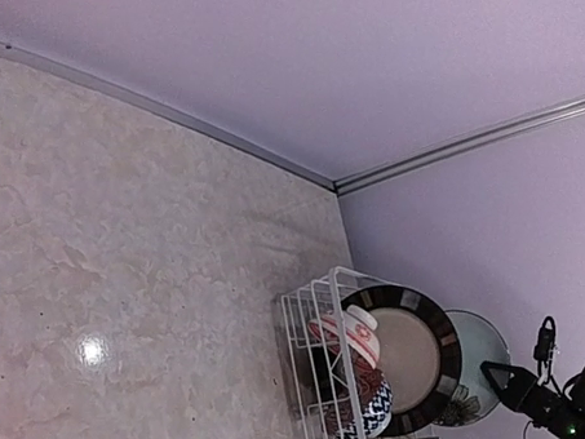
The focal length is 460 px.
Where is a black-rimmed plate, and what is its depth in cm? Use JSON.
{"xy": [421, 355], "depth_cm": 64.5}
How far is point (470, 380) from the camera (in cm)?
69.4
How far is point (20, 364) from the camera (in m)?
0.306
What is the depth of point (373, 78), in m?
0.633
